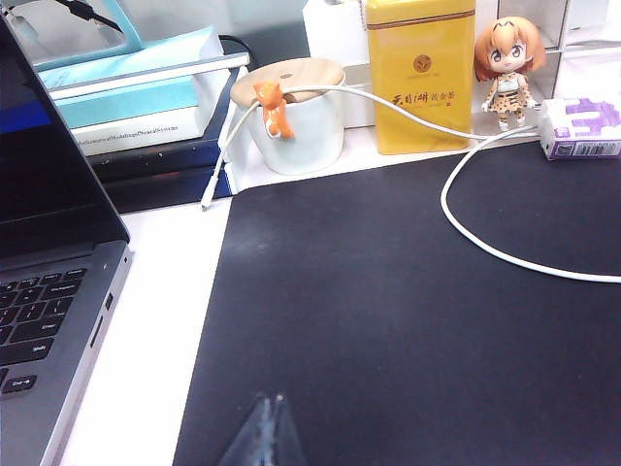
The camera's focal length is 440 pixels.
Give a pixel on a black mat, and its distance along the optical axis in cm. (x=408, y=320), 25.6 cm
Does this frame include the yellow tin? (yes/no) Yes
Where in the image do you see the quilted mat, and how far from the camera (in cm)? Not in the image
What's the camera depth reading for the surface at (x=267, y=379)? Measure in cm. Approx. 24.1 cm
